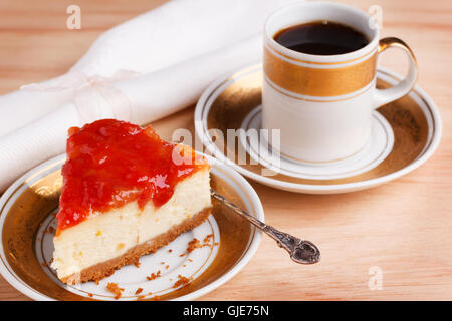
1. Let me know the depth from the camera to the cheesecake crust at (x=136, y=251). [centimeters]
41.0 cm
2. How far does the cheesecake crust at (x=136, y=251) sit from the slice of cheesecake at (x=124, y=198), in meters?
0.030 m
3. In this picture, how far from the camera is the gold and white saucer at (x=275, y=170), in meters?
0.437 m
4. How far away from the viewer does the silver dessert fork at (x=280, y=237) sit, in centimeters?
39.6 cm
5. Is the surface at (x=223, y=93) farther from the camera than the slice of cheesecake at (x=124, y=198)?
yep
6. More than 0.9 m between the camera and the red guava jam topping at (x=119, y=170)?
nope
